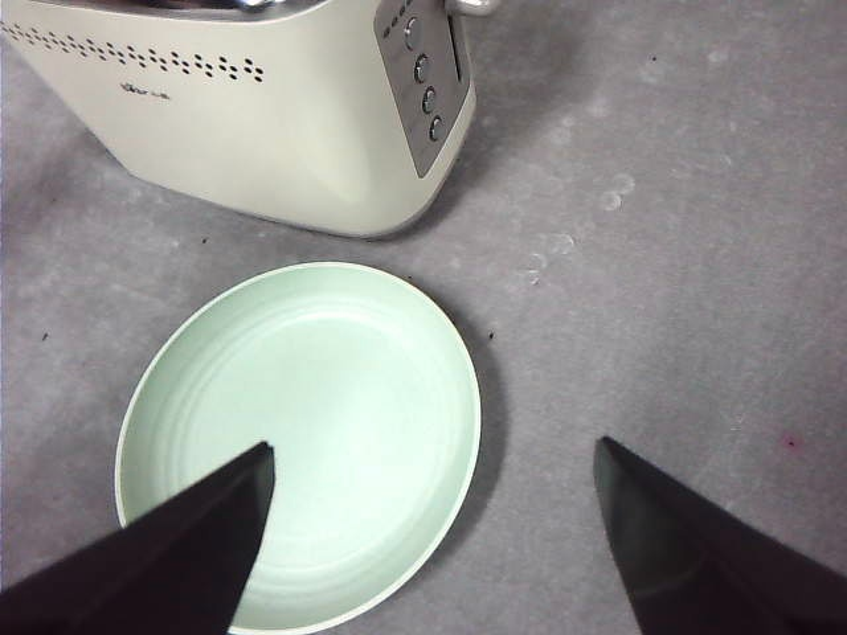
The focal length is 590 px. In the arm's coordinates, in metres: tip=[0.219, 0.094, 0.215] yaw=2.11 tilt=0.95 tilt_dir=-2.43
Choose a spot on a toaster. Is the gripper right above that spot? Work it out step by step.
Toaster: at (310, 113)
Going straight down, the gripper lands at: (524, 590)
Offset right in the picture ≈ -0.075 m
Offset up in the picture ≈ 0.192 m
Picture right, in the arm's axes = (cos(yaw), sin(yaw)) = (cos(2.11), sin(2.11)) = (-0.513, 0.858)
Picture up, in the arm's axes = (-sin(yaw), cos(yaw)) = (-0.858, -0.513)
Move = offset right × picture right + offset up × picture up = -0.075 × (-0.513, 0.858) + 0.192 × (-0.858, -0.513) = (-0.126, -0.163) m
Target = tip + move = (0.219, 0.094) + (-0.126, -0.163) = (0.093, -0.069) m
Length of the move = √((-0.126)² + (-0.163)²) = 0.206 m
Lined up (within 0.02 m)? 0.206 ≥ 0.02, so no
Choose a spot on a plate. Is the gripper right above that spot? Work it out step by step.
Plate: at (331, 363)
Going straight down, the gripper lands at: (524, 590)
Offset right in the picture ≈ -0.105 m
Offset up in the picture ≈ 0.125 m
Picture right, in the arm's axes = (cos(yaw), sin(yaw)) = (cos(2.11), sin(2.11)) = (-0.513, 0.858)
Picture up, in the arm's axes = (-sin(yaw), cos(yaw)) = (-0.858, -0.513)
Move = offset right × picture right + offset up × picture up = -0.105 × (-0.513, 0.858) + 0.125 × (-0.858, -0.513) = (-0.053, -0.154) m
Target = tip + move = (0.219, 0.094) + (-0.053, -0.154) = (0.166, -0.060) m
Length of the move = √((-0.053)² + (-0.154)²) = 0.163 m
Lined up (within 0.02 m)? 0.163 ≥ 0.02, so no
